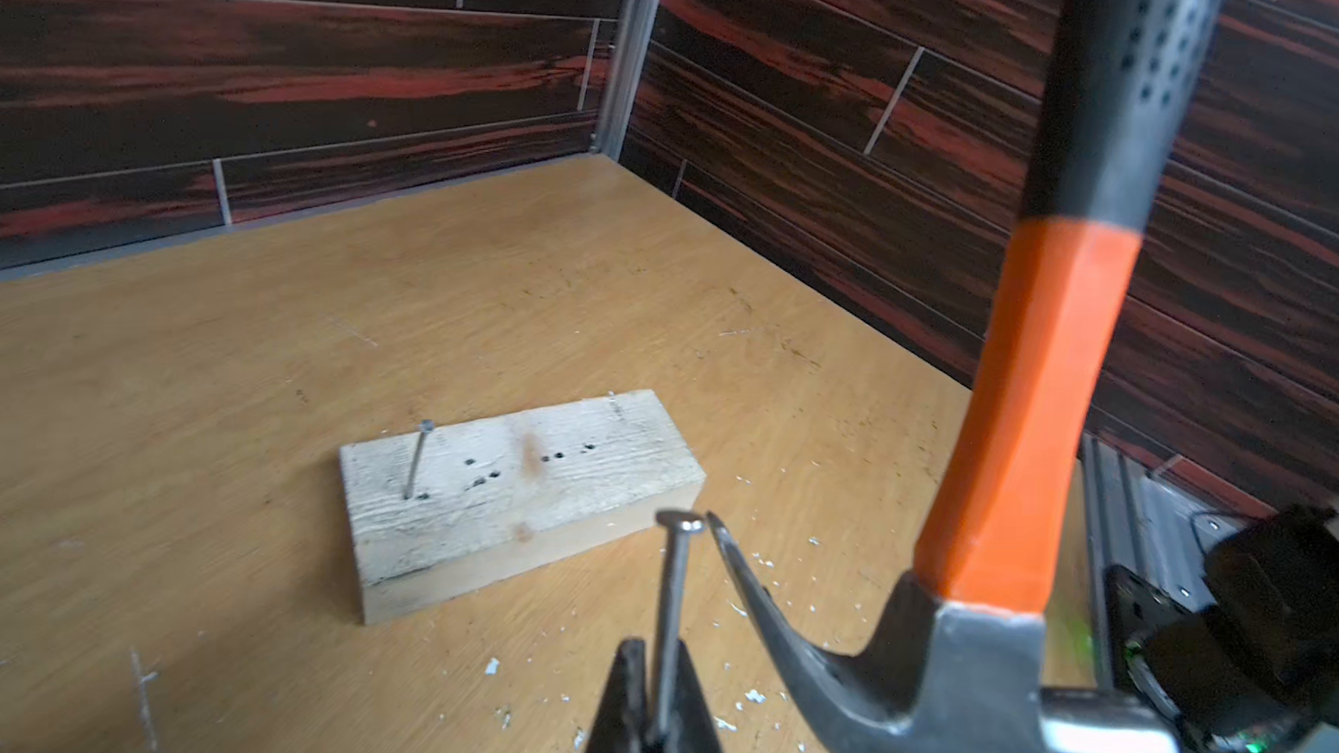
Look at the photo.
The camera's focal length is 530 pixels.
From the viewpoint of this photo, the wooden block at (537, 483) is 295 millimeters away.
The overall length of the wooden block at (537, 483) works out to 197 millimeters.
